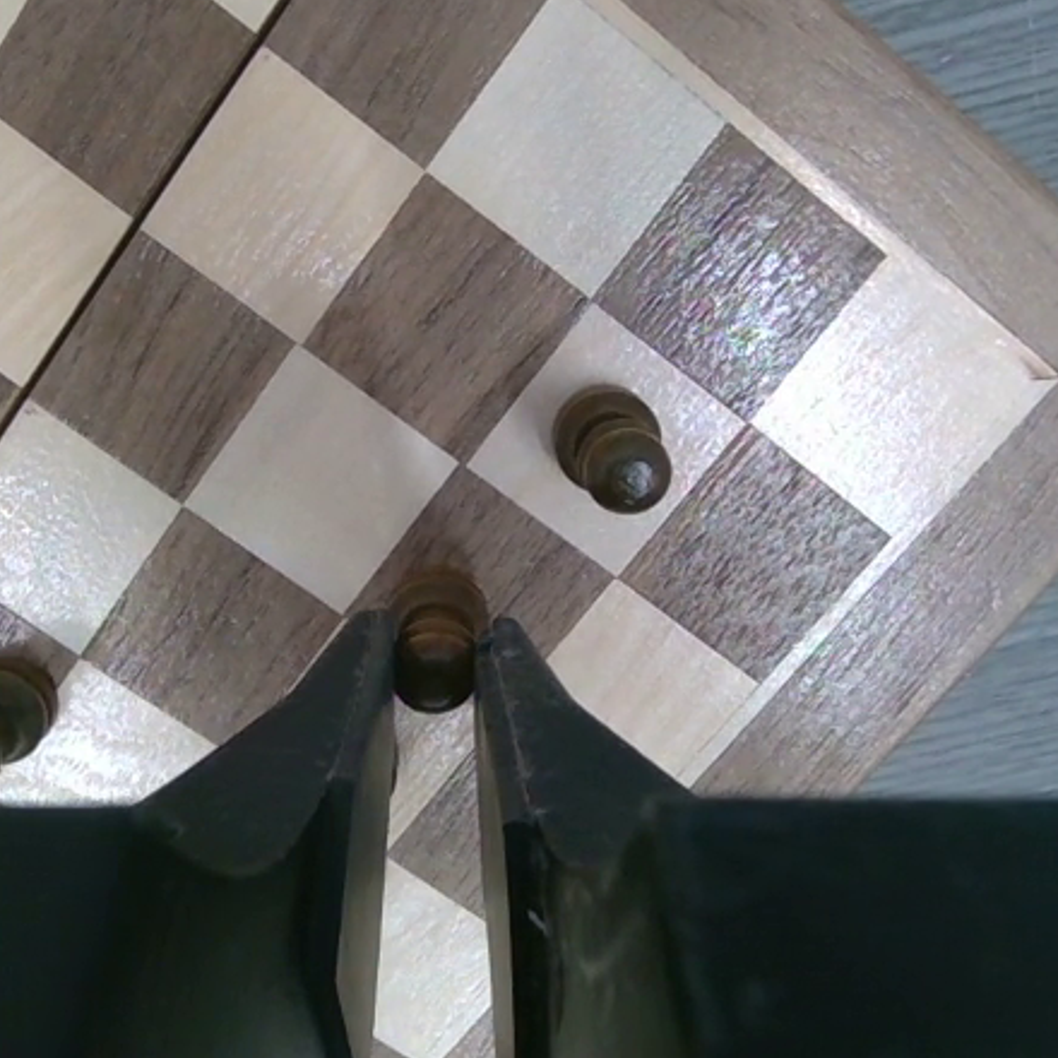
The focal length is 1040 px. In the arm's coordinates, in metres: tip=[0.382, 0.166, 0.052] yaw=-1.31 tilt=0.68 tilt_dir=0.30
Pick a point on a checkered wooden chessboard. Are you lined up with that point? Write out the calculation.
Checkered wooden chessboard: at (70, 321)
Spot straight below the gripper: (430, 639)
Gap right in the image ≈ -0.052 m
Gap up in the image ≈ 0.044 m
Image right, in the arm's axes = (cos(yaw), sin(yaw)) = (cos(-1.31), sin(-1.31)) = (0.258, -0.966)
Image up, in the arm's axes = (-sin(yaw), cos(yaw)) = (0.966, 0.258)
Move = gap right * image right + gap up * image up = -0.052 * (0.258, -0.966) + 0.044 * (0.966, 0.258) = (0.029, 0.062) m
Goal = tip + move = (0.382, 0.166) + (0.029, 0.062) = (0.411, 0.228) m
Length of the move = sqrt(0.029^2 + 0.062^2) = 0.068 m
Lined up (within 0.02 m)? 0.068 >= 0.02, so no
